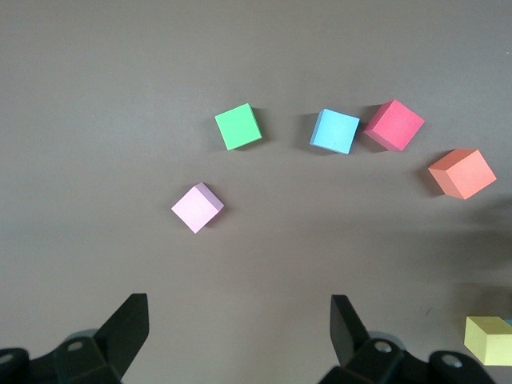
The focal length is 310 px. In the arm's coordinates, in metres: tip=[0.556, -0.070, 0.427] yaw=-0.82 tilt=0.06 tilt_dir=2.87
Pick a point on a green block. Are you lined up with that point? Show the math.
Green block: at (237, 123)
Where the gripper would land: (265, 200)
Offset right in the picture ≈ -0.042 m
Offset up in the picture ≈ 0.139 m
Picture right, in the arm's axes = (cos(yaw), sin(yaw)) = (cos(-0.82), sin(-0.82)) = (0.682, -0.731)
Picture up, in the arm's axes = (-sin(yaw), cos(yaw)) = (0.731, 0.682)
Move = offset right × picture right + offset up × picture up = -0.042 × (0.682, -0.731) + 0.139 × (0.731, 0.682) = (0.073, 0.126) m
Target = tip + move = (0.556, -0.070) + (0.073, 0.126) = (0.629, 0.056) m
Length of the move = √(0.073² + 0.126²) = 0.146 m
Lined up (within 0.02 m)? 0.146 ≥ 0.02, so no
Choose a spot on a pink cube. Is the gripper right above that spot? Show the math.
Pink cube: at (395, 124)
Where the gripper would land: (265, 200)
Offset right in the picture ≈ 0.217 m
Offset up in the picture ≈ 0.131 m
Picture right, in the arm's axes = (cos(yaw), sin(yaw)) = (cos(-0.82), sin(-0.82)) = (0.682, -0.731)
Picture up, in the arm's axes = (-sin(yaw), cos(yaw)) = (0.731, 0.682)
Move = offset right × picture right + offset up × picture up = 0.217 × (0.682, -0.731) + 0.131 × (0.731, 0.682) = (0.244, -0.069) m
Target = tip + move = (0.556, -0.070) + (0.244, -0.069) = (0.800, -0.139) m
Length of the move = √(0.244² + (-0.069)²) = 0.254 m
Lined up (within 0.02 m)? 0.254 ≥ 0.02, so no
